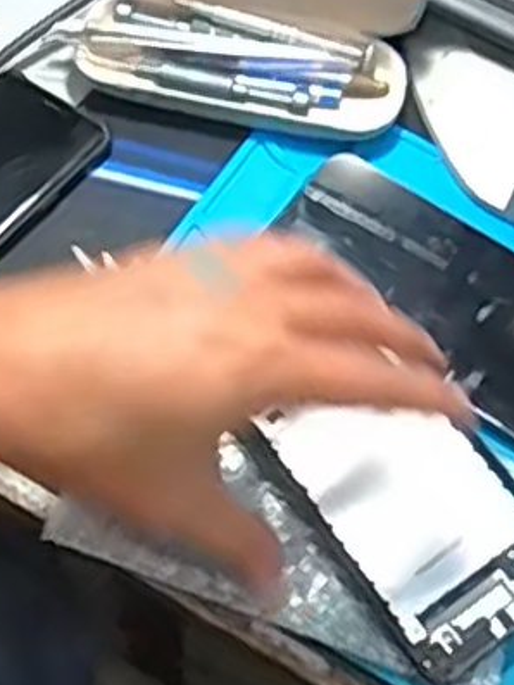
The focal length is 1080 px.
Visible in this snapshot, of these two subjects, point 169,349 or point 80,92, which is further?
point 80,92

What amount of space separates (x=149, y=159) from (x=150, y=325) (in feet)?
0.67

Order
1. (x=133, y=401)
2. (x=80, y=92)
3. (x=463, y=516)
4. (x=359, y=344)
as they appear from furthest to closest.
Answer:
(x=80, y=92) → (x=463, y=516) → (x=359, y=344) → (x=133, y=401)

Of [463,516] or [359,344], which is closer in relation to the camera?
[359,344]

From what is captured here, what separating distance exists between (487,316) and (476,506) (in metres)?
0.21

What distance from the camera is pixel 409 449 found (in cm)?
42.5

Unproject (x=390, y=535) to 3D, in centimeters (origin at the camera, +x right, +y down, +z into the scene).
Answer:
(5.0, 7.1, 41.1)

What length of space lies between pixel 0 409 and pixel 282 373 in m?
0.08

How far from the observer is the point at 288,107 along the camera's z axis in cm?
50.5

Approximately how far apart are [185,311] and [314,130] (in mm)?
209

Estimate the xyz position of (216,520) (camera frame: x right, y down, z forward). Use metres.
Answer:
(-0.012, 0.053, 0.336)

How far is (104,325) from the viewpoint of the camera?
0.32 m

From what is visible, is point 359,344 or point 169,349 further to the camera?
point 359,344

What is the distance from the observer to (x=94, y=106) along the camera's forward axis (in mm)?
514

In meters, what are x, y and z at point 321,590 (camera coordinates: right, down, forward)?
(0.024, 0.090, 0.405)

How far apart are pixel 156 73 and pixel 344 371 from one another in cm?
23.5

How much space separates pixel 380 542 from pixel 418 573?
0.057 ft

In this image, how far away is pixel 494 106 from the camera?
51.6 cm

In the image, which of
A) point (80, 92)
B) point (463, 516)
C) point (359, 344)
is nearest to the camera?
point (359, 344)

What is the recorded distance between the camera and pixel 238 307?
341mm

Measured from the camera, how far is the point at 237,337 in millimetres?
329

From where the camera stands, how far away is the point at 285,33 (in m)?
0.52

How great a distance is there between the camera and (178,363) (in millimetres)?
320
